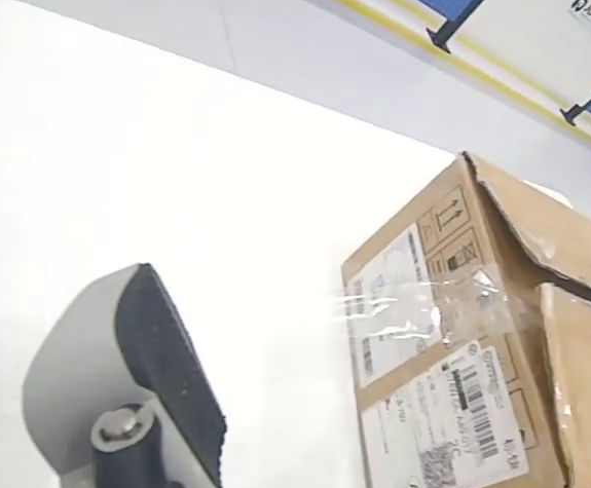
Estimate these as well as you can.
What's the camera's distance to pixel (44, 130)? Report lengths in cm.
38.7cm

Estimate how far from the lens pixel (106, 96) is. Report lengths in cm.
43.2cm

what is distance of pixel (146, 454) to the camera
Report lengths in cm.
8.1cm

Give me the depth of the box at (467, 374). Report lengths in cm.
28.4cm

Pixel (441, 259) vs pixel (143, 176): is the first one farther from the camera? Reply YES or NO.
NO

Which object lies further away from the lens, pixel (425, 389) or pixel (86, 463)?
Pixel (425, 389)

